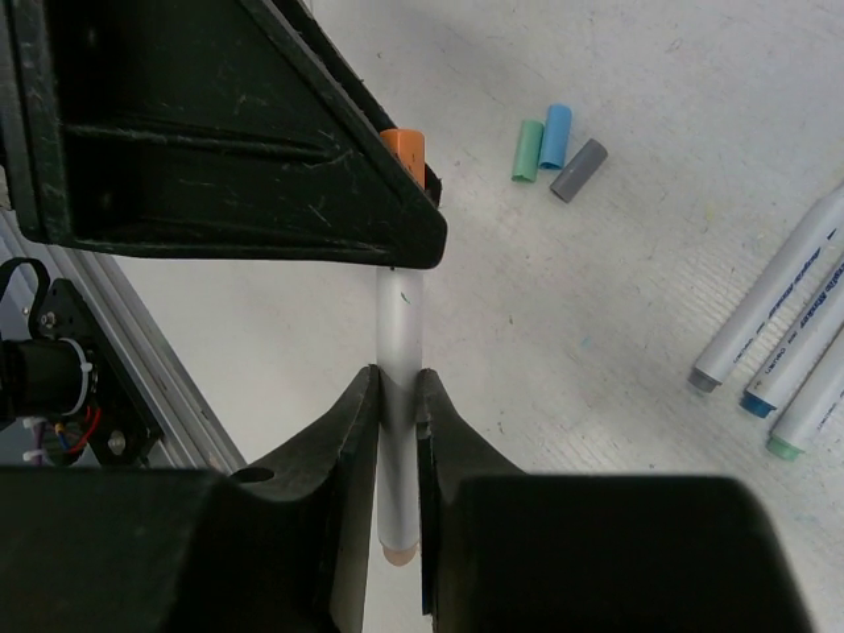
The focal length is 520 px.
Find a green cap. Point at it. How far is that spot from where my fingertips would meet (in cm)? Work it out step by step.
Where the fingertips would meet: at (400, 381), depth ≈ 14.9 cm
Green cap: at (525, 165), depth ≈ 26.4 cm
Ahead = object depth - fingertip depth = 26.4 - 14.9 = 11.5 cm
Right of the fingertips ≈ 5.9 cm
Down from the fingertips ≈ -9.8 cm
Straight-line distance = √(ahead² + right² + down²) = √(11.5² + 5.9² + (-9.8)²) = 16.2 cm
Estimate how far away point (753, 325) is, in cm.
21.4
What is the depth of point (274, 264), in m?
0.356
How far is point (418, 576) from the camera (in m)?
0.292
